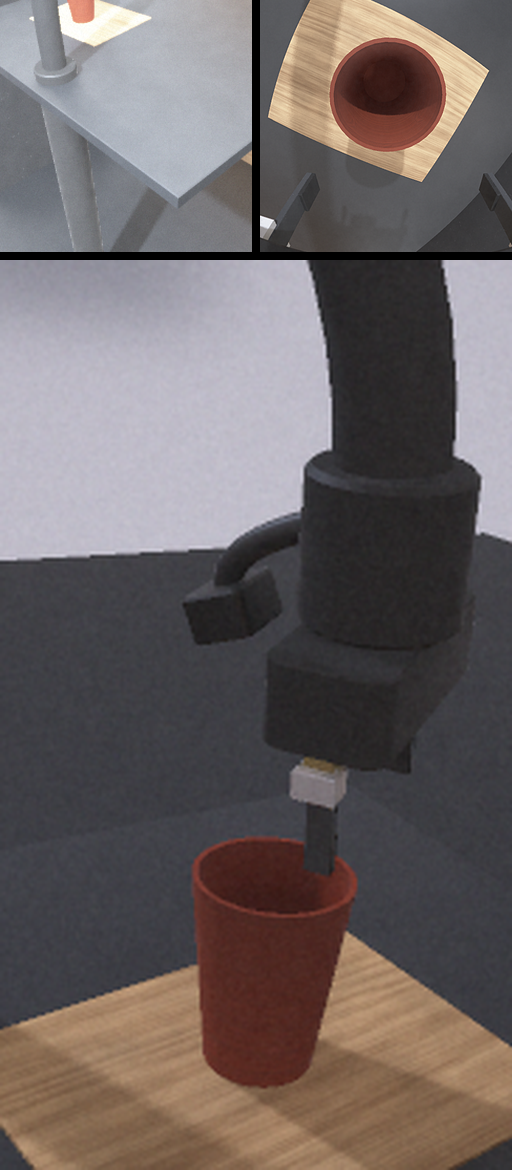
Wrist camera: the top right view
[INFO] depth difference (the cup at (387, 94) farther than the point at (389, 150)): 8.8 centimeters
[INFO] depth difference (the point at (477, 236) farther than the point at (385, 75)): 25.2 centimeters
[INFO] depth difference (the point at (460, 192) farther than the point at (323, 52)): 9.4 centimeters
[INFO] the cup at (387, 94)–the point at (477, 236) distance: 56.2 centimeters
[INFO] d(the point at (389, 150), the point at (385, 75)): 11.3 centimeters
